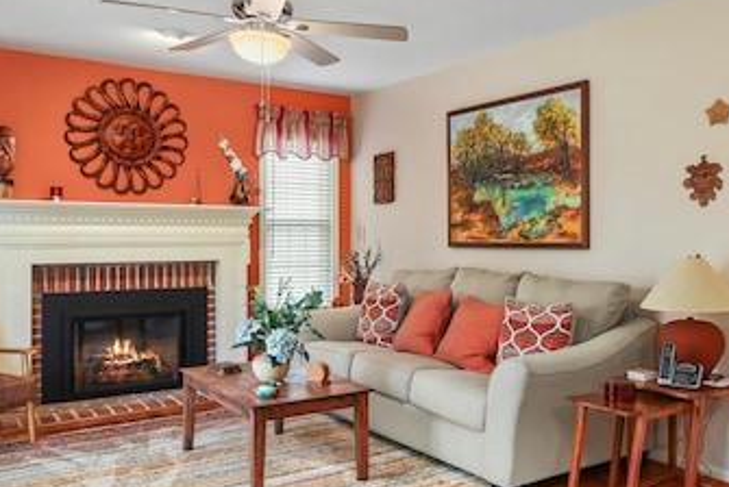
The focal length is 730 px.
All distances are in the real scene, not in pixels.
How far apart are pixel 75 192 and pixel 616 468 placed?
4.13 m

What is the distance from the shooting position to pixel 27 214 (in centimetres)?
520

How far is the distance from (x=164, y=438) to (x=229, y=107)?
8.95 feet

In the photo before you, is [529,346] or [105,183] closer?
[529,346]

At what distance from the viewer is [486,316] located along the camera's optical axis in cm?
417

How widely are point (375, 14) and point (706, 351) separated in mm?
2506

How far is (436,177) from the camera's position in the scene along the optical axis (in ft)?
18.1

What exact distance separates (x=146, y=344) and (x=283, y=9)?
11.0ft

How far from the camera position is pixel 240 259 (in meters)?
5.98

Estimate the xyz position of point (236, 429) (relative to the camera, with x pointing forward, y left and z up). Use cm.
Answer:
(459, 76, -113)

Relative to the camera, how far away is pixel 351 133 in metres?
6.53

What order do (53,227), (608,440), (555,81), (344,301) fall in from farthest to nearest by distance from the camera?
(344,301)
(53,227)
(555,81)
(608,440)

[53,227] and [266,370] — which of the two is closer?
[266,370]

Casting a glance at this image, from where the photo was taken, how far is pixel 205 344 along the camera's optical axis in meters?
5.86

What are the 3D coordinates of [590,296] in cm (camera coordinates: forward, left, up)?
(382, -122, -29)

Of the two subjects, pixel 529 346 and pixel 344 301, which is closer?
pixel 529 346

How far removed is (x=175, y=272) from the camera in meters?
5.80

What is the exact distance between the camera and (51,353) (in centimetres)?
539

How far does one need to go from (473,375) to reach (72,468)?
6.86 feet

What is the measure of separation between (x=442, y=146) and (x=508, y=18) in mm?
1474

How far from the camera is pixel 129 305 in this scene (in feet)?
18.5

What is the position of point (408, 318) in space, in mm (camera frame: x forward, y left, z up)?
(4726, -295, -484)

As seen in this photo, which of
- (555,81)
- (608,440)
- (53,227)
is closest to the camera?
(608,440)
